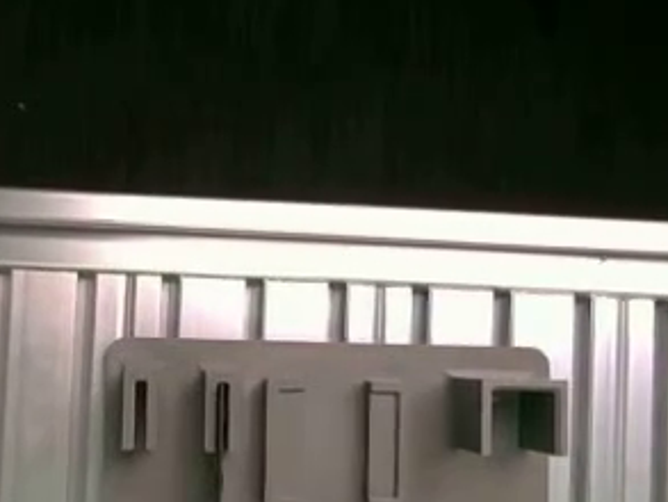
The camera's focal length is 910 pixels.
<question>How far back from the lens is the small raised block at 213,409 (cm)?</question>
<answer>38.9 cm.</answer>
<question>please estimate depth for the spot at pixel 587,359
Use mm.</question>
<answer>457 mm.</answer>
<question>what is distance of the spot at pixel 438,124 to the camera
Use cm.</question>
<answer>134.0 cm.</answer>
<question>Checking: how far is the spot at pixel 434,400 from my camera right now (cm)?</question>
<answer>43.2 cm.</answer>
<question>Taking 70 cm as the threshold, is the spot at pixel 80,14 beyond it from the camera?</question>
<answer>Yes.</answer>
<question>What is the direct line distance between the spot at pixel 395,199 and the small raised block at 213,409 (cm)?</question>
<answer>94.4 cm.</answer>
